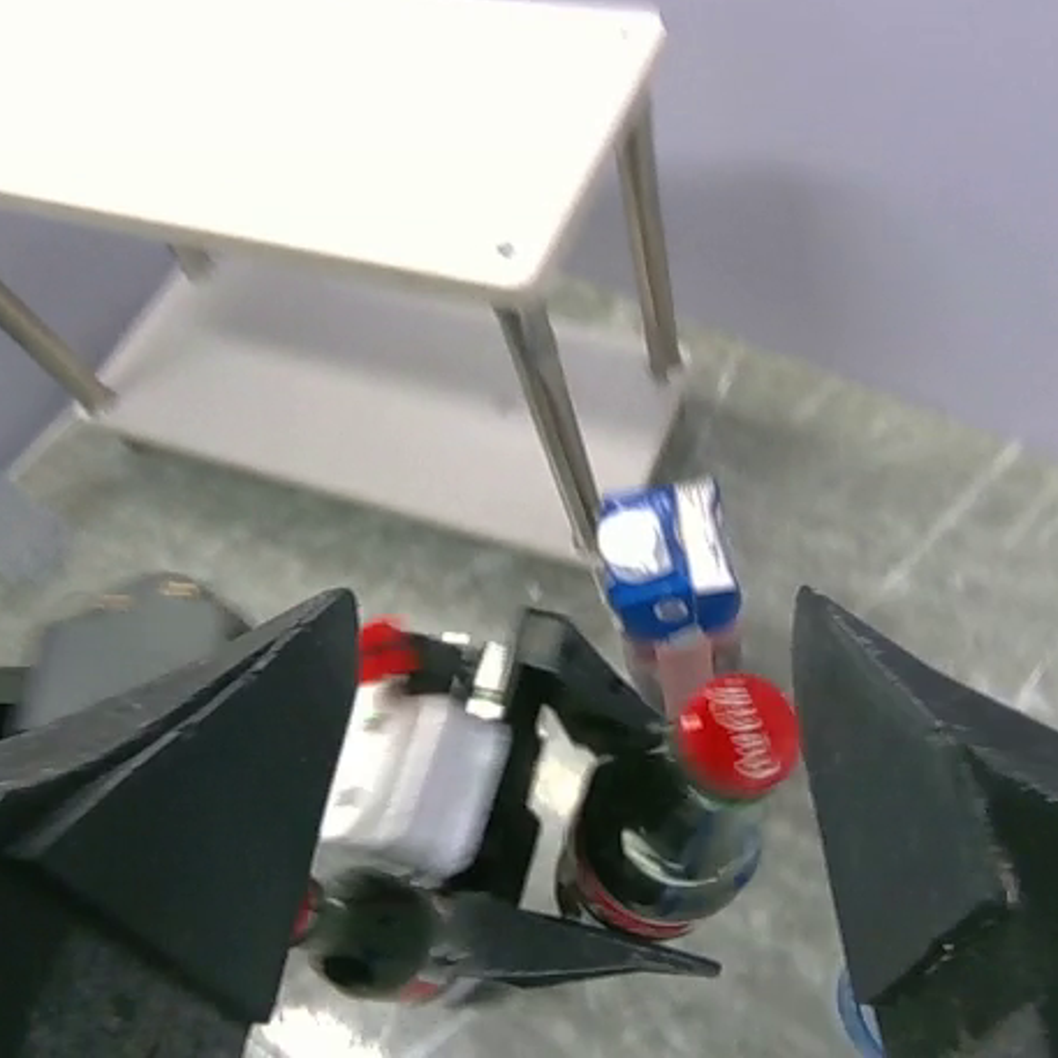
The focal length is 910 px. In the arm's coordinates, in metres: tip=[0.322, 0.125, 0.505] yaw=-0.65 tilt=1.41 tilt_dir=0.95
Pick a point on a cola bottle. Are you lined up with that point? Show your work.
Cola bottle: at (665, 832)
Where the gripper would land if it went straight down: (656, 799)
Gap right in the picture ≈ 0.002 m
Gap up in the picture ≈ -0.008 m
Picture right, in the arm's axes = (cos(yaw), sin(yaw)) = (cos(-0.65), sin(-0.65)) = (0.796, -0.605)
Picture up, in the arm's axes = (-sin(yaw), cos(yaw)) = (0.605, 0.796)
Move = gap right * picture right + gap up * picture up = 0.002 * (0.796, -0.605) + (-0.008) * (0.605, 0.796) = (-0.003, -0.008) m
Target = tip + move = (0.322, 0.125) + (-0.003, -0.008) = (0.319, 0.117) m
Distance to move = sqrt((-0.003)^2 + (-0.008)^2) = 0.009 m
Lined up (within 0.02 m)? 0.009 < 0.02, so yes
